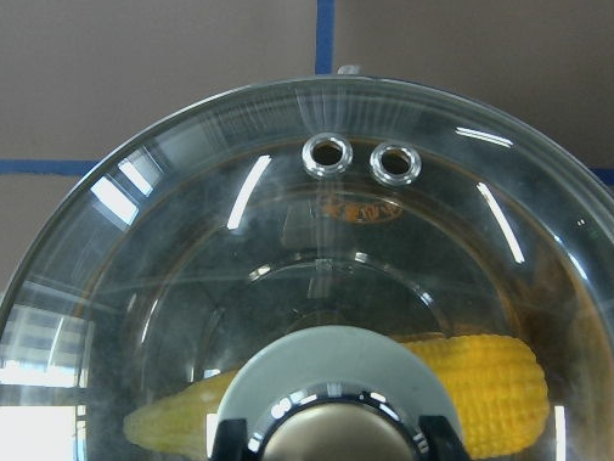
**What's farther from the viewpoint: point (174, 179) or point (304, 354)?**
point (174, 179)

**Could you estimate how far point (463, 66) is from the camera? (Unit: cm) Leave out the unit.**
33.8

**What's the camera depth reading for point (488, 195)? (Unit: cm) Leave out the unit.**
21.5

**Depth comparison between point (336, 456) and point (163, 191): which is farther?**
point (163, 191)

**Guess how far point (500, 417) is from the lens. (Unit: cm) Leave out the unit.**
21.8

